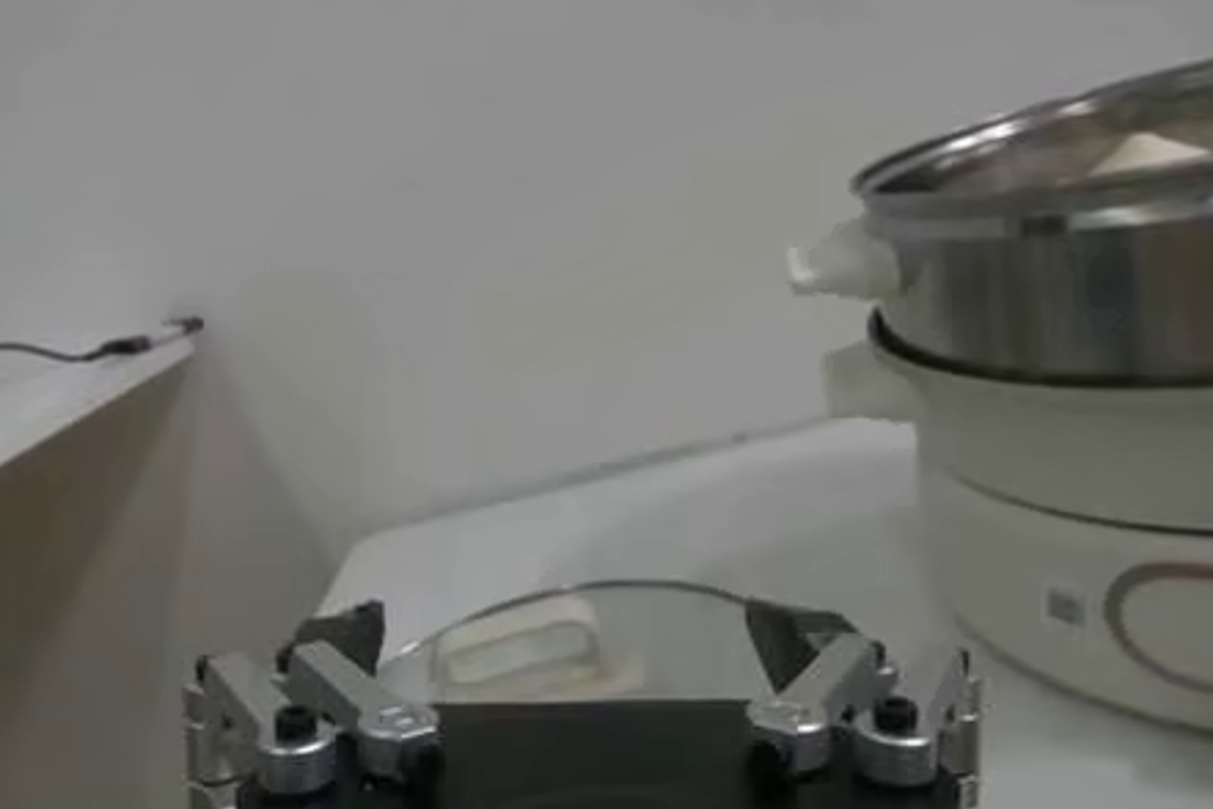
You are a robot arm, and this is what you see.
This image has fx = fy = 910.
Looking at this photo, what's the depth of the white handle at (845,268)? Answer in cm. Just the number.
39.2

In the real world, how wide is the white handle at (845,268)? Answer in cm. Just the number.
4.8

